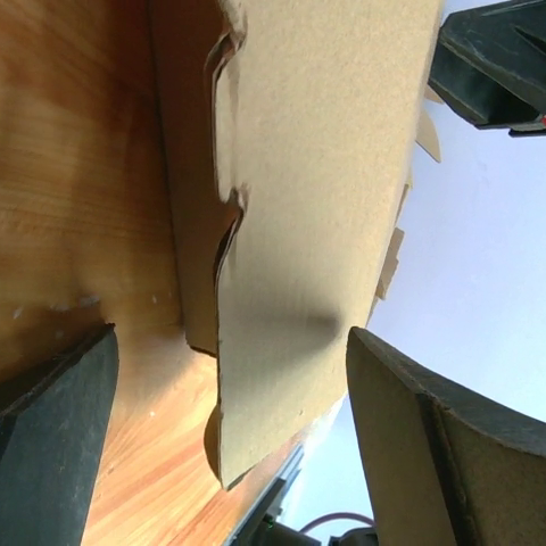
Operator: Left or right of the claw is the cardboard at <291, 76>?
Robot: right
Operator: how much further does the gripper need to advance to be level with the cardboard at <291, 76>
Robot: approximately 23 mm
